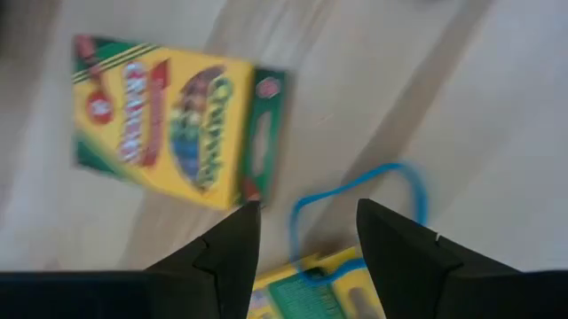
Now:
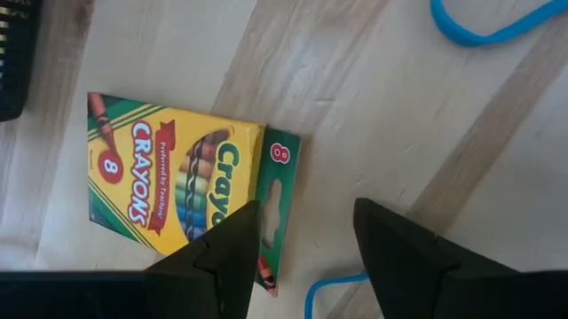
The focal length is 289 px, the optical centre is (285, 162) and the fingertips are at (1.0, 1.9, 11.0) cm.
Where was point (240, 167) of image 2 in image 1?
[233, 100]
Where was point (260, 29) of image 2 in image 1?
out of view
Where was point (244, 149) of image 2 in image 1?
[237, 84]
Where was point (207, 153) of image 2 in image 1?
[200, 89]
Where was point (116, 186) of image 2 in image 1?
[106, 126]
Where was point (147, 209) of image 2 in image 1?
[139, 147]
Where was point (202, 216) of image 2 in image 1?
[195, 149]
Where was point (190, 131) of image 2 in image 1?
[184, 69]
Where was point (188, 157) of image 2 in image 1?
[182, 94]
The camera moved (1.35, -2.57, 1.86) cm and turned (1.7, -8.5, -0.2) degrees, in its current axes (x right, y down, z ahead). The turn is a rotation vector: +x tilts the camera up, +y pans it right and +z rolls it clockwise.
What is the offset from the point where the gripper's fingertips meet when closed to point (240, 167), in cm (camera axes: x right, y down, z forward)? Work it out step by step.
In image 1: (233, 100)
Lens distortion: small
Corrected for the turn = (233, 100) rotated by (-1.7, 8.5, 0.2) degrees = (277, 110)
Disparity in y = 110 - 167 = -57 px
Pixels from centre = 110 - 162 = -52 px
Depth = (focal length · move down - pixels from centre · move ahead) / disparity = (289 · (-2.57) - (-52) · 1.86) / (-57) = (-742.73 - (-96.72)) / (-57) = -646.01 / (-57) = 11.3 cm
Right of the camera = (x - centre x) · depth / focal length = (240 - 285) · 11.3 / 289 = -1.8 cm
Down from the camera = (y - centre y) · depth / focal length = (167 - 162) · 11.3 / 289 = 0.2 cm
From the fingertips = (right, down, depth) - fingertips = (-1.8, 0.2, 11.3) - (1.0, 1.9, 11.0) = (-2.8, -1.7, 0.3) cm
Is that point where the fingertips would close? maybe
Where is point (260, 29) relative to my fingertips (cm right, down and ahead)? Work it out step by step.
In image 1: out of view, so can't triangulate
Depth by eye ≈ 10.9 cm
Right of the camera = (x - centre x) · depth / focal length = (260 - 285) · 10.9 / 289 = -0.9 cm
Down from the camera = (y - centre y) · depth / focal length = (29 - 162) · 10.9 / 289 = -5.0 cm
From the fingertips = (right, down, depth) - fingertips = (-0.9, -5.0, 10.9) - (1.0, 1.9, 11.0) = (-1.9, -6.9, -0.1) cm
Is that point where the fingertips would close? no
